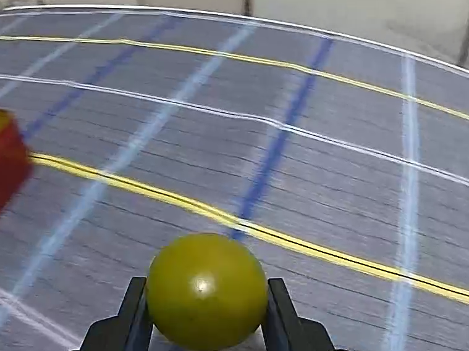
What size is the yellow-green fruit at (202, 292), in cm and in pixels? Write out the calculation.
Physical span ~ 3.4 cm
Endpoints: (146, 292), (267, 292)
Span in pixels = 267 - 146 = 121 px
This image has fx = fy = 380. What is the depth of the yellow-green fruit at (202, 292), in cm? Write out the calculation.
Distance = focal length * physical span / span in pixels = 380 * 3.4 / 121 = 10.7 cm
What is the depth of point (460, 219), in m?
0.221
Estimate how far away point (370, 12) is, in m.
0.678
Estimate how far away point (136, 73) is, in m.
0.378
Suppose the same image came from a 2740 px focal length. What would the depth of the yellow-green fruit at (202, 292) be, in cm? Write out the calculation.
Distance = focal length * physical span / span in pixels = 2740 * 3.4 / 121 = 77.0 cm
